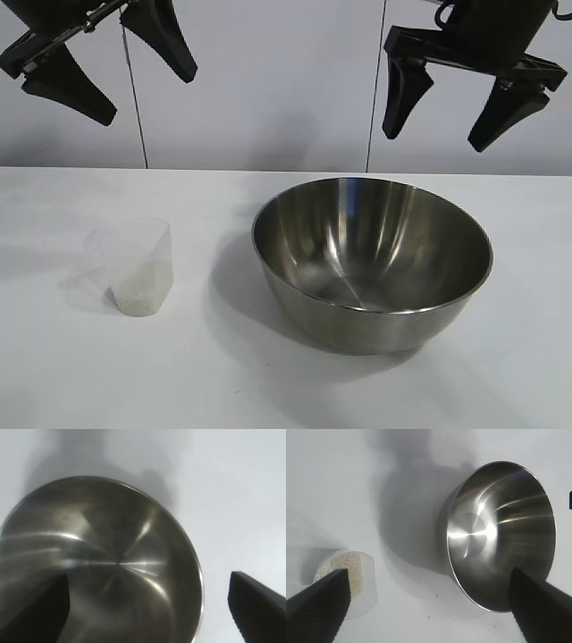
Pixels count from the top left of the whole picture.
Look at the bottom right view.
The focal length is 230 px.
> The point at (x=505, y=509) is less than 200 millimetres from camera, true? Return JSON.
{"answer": false}
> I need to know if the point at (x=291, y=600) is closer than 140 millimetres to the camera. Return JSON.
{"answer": true}
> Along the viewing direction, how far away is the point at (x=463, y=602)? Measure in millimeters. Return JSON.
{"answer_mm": 409}
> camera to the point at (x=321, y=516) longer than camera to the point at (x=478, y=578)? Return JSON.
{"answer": false}
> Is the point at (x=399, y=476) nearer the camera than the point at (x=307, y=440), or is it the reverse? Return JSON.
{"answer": "point at (x=307, y=440)"}
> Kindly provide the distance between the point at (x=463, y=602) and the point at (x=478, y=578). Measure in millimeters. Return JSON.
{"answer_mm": 67}
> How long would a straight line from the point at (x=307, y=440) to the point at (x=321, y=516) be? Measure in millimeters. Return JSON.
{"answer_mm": 99}
